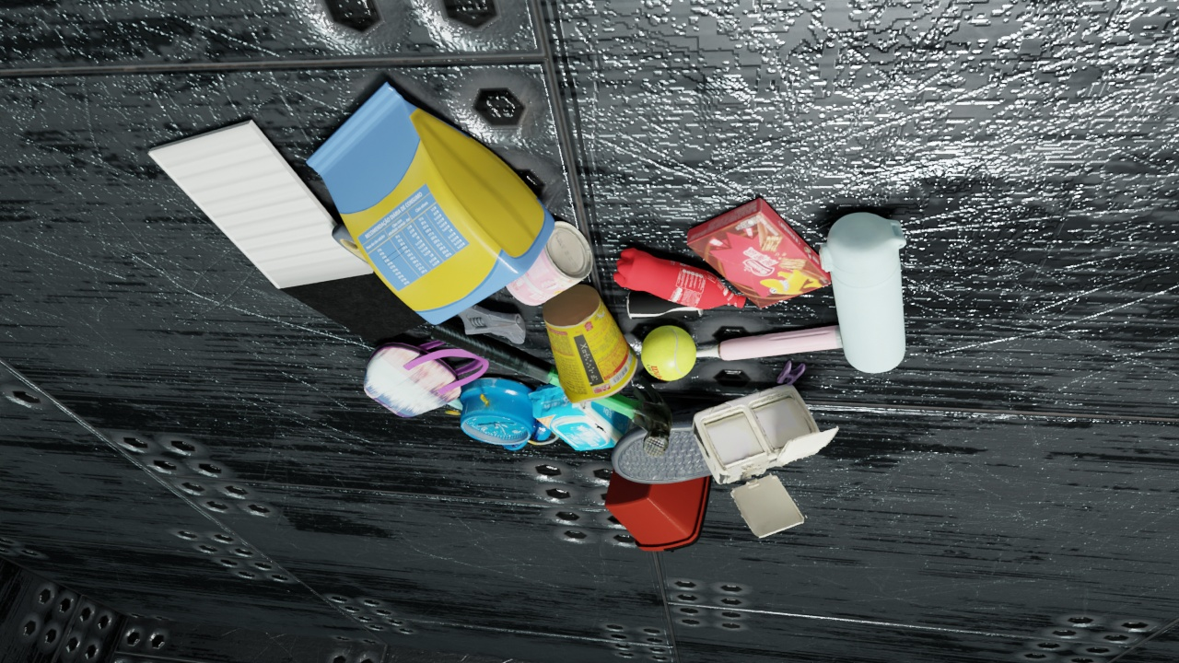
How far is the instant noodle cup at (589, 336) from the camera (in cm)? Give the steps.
Edges: (558, 294), (613, 394)
True size across the view ≈ 13.3 cm
Size in pixels = √((613 - 558)² + (394 - 294)²) = 114 px
Focal length ≈ 850 px
Distance = focal length · true size / size in pixels = 850 · 13.3 / 114 = 99.2 cm
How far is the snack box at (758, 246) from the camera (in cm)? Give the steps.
Edges: (688, 231), (830, 284)
True size across the view ≈ 15.4 cm
Size in pixels = √((830 - 688)² + (284 - 231)²) = 152 px
Distance = focal length · true size / size in pixels = 850 · 15.4 / 152 = 86.1 cm
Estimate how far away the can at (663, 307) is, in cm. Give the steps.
Edges: (627, 313), (702, 309)
True size across the view ≈ 8.3 cm
Size in pixels = √((702 - 627)² + (313 - 309)²) = 75 px
Distance = focal length · true size / size in pixels = 850 · 8.3 / 75 = 94.1 cm
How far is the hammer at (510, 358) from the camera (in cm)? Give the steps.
Edges: (437, 324), (665, 449)
True size across the view ≈ 32.5 cm
Size in pixels = √((665 - 437)² + (449 - 324)²) = 260 px
Distance = focal length · true size / size in pixels = 850 · 32.5 / 260 = 106.2 cm
